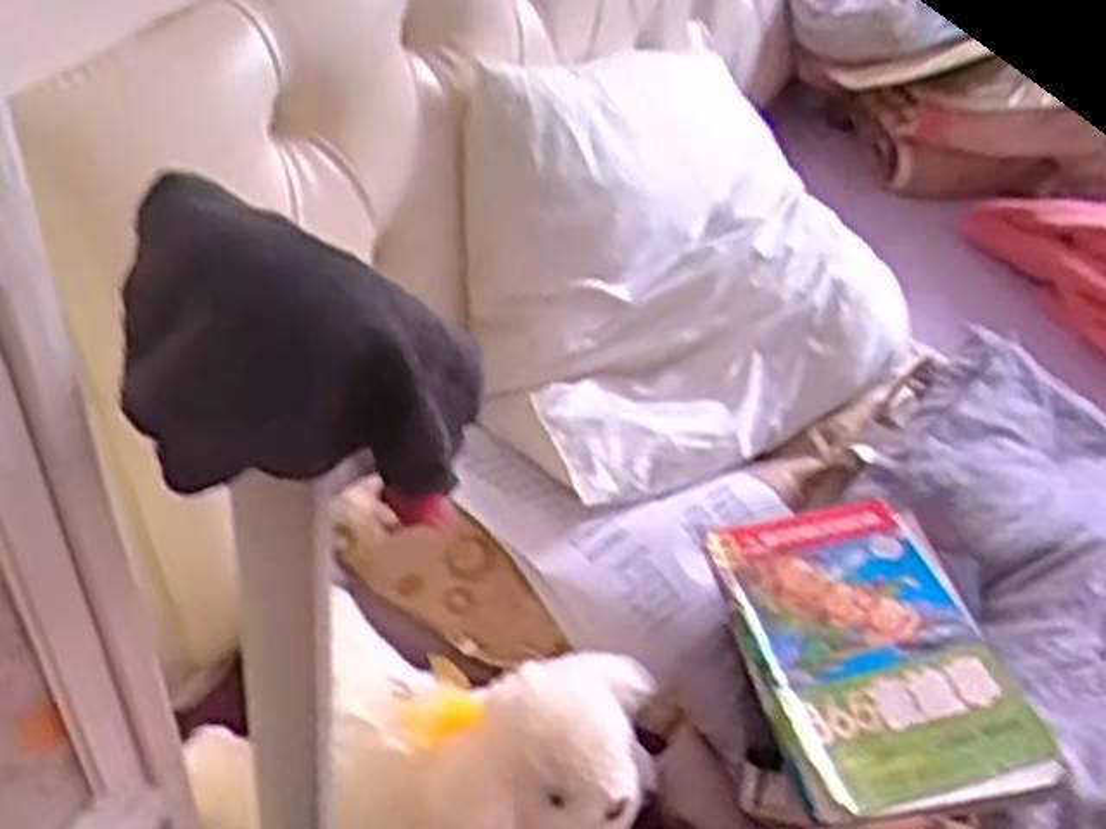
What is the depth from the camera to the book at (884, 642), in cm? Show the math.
Edges: (827, 507), (948, 809)
Physical span parallel to the image plane ≈ 22.6 cm
Apparent span = √((948 - 827)² + (809 - 507)²) = 325 px
Focal length ≈ 1170 px
Distance = focal length × physical span / apparent span = 1170 × 22.6 / 325 = 81.4 cm
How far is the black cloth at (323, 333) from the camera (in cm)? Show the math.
Edges: (122, 369), (482, 369)
Physical span parallel to the image plane ≈ 12.3 cm
Apparent span = 482 - 122 = 360 px
Distance = focal length × physical span / apparent span = 1170 × 12.3 / 360 = 40.0 cm
